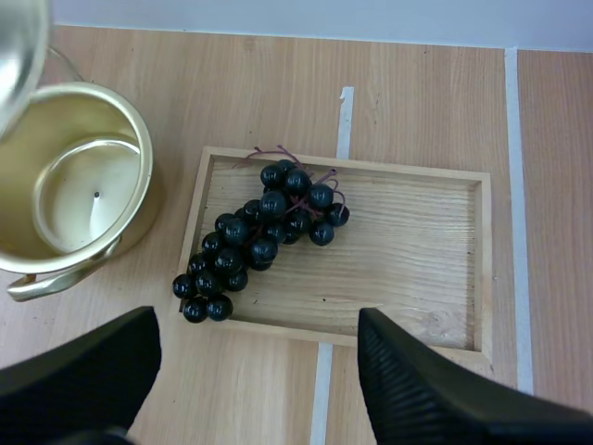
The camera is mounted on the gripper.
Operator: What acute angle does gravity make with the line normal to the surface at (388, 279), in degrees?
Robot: 0
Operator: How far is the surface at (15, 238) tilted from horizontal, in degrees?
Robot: 82
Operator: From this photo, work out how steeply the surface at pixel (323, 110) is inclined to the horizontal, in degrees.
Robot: 0
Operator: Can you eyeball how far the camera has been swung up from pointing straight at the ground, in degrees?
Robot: 15
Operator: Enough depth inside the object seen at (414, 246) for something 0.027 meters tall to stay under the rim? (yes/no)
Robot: no
